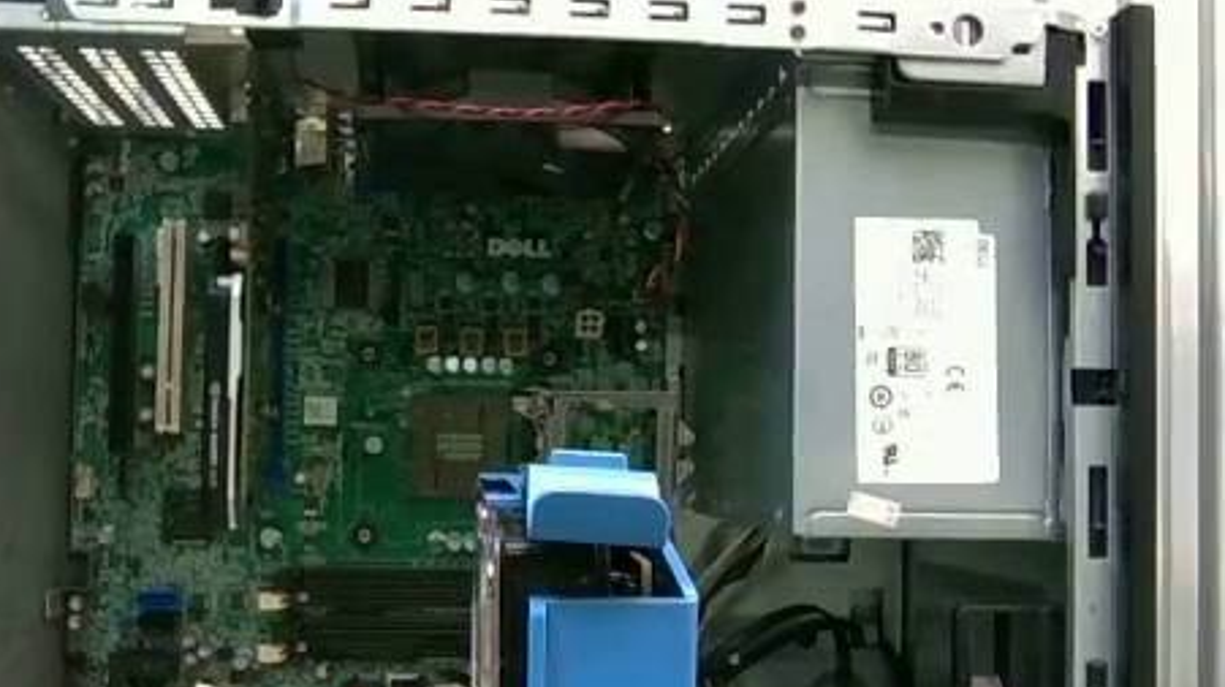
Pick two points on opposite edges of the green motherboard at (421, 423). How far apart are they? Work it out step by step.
Real size ~ 24.5 cm
Endpoints: (73, 414), (676, 430)
Apparent size = sqrt((676 - 73)**2 + (430 - 414)**2) = 603 px
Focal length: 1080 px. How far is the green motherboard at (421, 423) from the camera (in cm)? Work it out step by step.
Depth = focal length * real size / apparent size = 1080 * 24.5 / 603 = 43.9 cm
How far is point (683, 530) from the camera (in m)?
0.460
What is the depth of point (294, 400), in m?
0.444
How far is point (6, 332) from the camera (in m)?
0.365
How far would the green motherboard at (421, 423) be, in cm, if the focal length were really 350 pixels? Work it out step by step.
Depth = focal length * real size / apparent size = 350 * 24.5 / 603 = 14.2 cm
